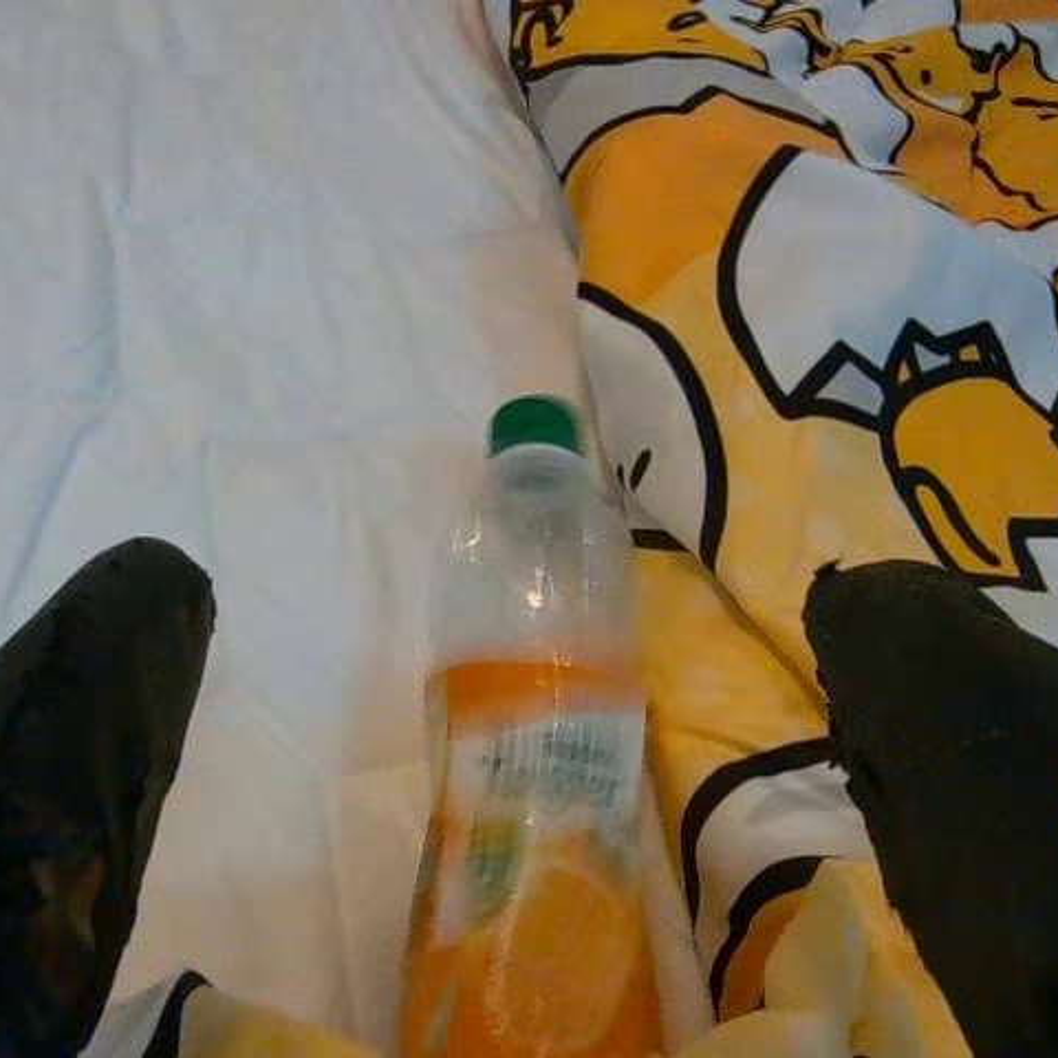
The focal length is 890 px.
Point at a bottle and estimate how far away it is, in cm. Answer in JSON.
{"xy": [527, 964], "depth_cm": 16.5}
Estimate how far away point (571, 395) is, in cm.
31.2
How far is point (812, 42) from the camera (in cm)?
47.4
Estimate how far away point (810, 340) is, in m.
0.25
